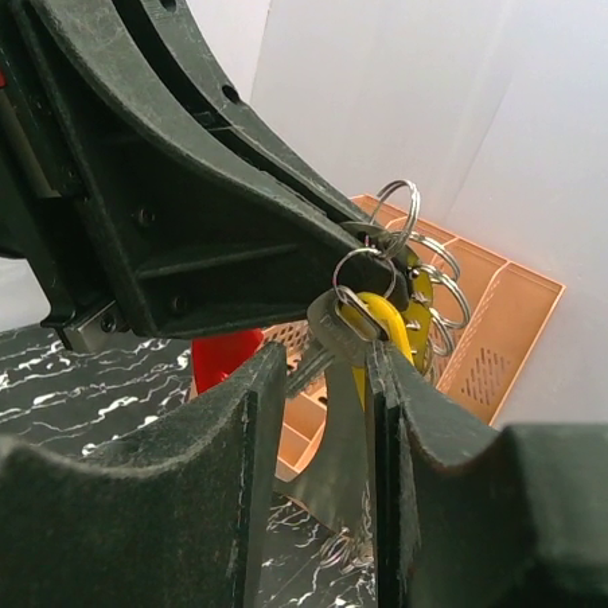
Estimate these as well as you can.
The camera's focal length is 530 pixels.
[INFO] fingertip approach distance the grey key at (336, 332): 0.7 cm
[INFO] the yellow key at (385, 324) lateral position vs fingertips: 1.7 cm to the right
[INFO] side offset from the fingertips to the grey key at (336, 332): 0.3 cm to the right
